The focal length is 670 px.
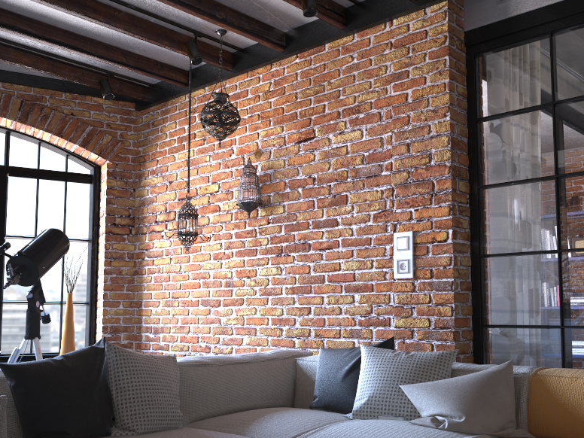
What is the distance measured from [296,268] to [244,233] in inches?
21.8

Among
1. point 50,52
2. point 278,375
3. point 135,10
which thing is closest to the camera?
point 278,375

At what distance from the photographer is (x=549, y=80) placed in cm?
342

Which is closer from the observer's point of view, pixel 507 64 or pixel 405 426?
pixel 405 426

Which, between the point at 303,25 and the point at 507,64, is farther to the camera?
the point at 303,25

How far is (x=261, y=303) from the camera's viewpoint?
440 centimetres

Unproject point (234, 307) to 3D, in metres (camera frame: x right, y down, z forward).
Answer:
(-0.40, 0.61, 4.59)

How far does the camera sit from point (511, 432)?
2.55 m

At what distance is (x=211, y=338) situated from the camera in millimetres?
4722

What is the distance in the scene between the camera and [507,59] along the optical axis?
3.60m

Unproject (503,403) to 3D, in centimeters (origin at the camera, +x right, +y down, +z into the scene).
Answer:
(85, 74, 265)

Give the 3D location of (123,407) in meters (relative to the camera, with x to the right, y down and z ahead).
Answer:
(-0.67, 0.75, 2.63)

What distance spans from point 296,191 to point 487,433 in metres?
2.15

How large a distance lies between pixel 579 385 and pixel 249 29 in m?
2.81

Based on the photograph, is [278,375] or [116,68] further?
[116,68]

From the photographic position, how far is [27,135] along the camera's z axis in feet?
17.8

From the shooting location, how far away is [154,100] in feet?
17.8

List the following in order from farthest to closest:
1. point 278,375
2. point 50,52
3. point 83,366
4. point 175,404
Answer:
point 50,52, point 278,375, point 175,404, point 83,366

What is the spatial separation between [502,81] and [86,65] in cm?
303

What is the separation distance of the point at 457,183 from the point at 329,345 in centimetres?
123

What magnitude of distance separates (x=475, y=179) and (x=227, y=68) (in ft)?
6.64

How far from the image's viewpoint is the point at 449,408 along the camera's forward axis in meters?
2.63

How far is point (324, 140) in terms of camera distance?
4.17m
